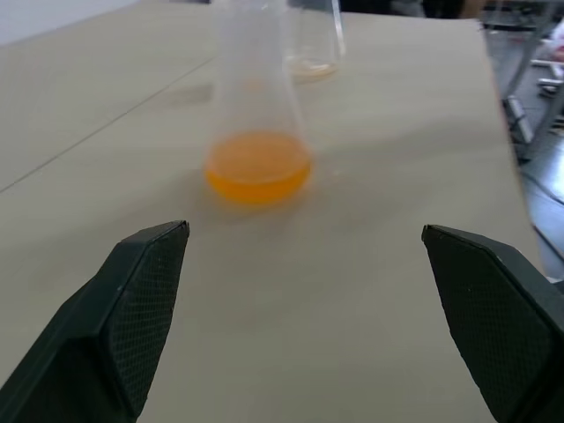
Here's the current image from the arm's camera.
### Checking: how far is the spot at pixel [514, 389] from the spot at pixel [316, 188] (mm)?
202

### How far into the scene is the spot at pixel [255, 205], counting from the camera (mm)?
242

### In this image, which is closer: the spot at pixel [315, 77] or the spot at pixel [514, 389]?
spot at pixel [514, 389]

